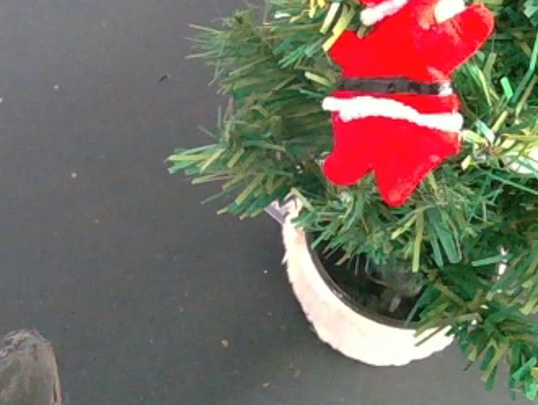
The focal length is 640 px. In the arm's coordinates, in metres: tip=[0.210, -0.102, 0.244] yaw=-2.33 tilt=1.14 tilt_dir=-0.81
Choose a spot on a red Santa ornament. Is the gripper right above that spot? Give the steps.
Red Santa ornament: at (393, 108)
Spot straight below the gripper: below the image
Offset right in the image ≈ 0.020 m
Offset up in the image ≈ 0.062 m
Image right, in the arm's axes = (cos(yaw), sin(yaw)) = (cos(-2.33), sin(-2.33)) = (-0.688, -0.725)
Image up, in the arm's axes = (-sin(yaw), cos(yaw)) = (0.725, -0.688)
Move = offset right · image right + offset up · image up = 0.020 · (-0.688, -0.725) + 0.062 · (0.725, -0.688) = (0.031, -0.057) m
New position = tip + move = (0.210, -0.102) + (0.031, -0.057) = (0.241, -0.159) m
Distance to move = √(0.031² + (-0.057)²) = 0.065 m
Lined up (within 0.02 m)? 0.065 ≥ 0.02, so no
